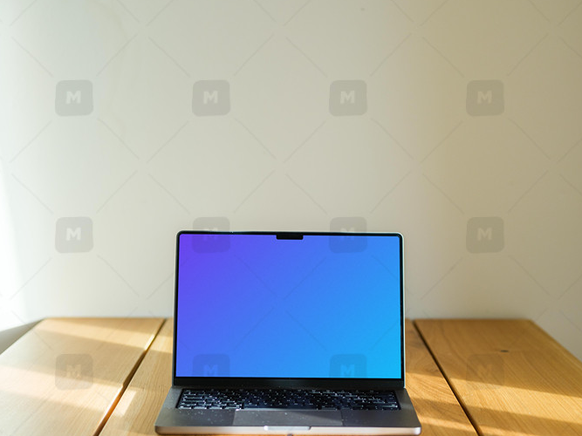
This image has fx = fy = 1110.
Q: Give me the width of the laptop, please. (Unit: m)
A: 0.30 m
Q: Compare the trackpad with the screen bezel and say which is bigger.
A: The screen bezel
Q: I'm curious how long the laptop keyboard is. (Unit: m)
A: 0.28 m
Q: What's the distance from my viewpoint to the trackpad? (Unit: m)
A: 1.37 m
